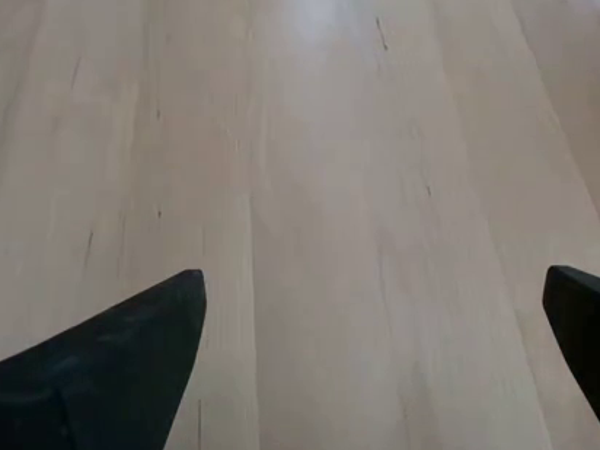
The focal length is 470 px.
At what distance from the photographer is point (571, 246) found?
0.181 meters

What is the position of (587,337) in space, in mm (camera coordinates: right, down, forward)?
(56, 22, 89)

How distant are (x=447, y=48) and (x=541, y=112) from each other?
5.4 cm

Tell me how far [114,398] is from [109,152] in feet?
0.456

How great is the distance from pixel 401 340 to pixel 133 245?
10.1cm

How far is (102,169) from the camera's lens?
7.42 inches

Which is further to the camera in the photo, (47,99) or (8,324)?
(47,99)

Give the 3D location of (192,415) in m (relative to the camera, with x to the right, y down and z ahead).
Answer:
(-0.033, 0.059, 0.150)

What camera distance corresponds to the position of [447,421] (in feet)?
0.496

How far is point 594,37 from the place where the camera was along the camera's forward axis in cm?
23.4

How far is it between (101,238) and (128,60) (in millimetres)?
87

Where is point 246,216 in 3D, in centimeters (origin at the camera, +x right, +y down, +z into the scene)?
(-2.0, -0.3, 18.1)

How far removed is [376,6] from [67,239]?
7.07 inches

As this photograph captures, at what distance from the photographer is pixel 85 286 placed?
16.7 centimetres

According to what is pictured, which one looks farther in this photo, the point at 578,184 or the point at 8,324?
the point at 578,184

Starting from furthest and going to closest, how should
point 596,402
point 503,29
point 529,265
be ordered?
1. point 503,29
2. point 529,265
3. point 596,402

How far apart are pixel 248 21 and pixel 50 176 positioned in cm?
11.5

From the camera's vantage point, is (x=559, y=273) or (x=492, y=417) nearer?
(x=559, y=273)

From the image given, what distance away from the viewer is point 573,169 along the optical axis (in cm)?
19.7

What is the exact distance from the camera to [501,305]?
16.9 centimetres

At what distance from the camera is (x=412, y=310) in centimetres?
16.7

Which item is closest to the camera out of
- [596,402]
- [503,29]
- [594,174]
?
[596,402]

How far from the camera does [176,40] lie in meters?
0.221
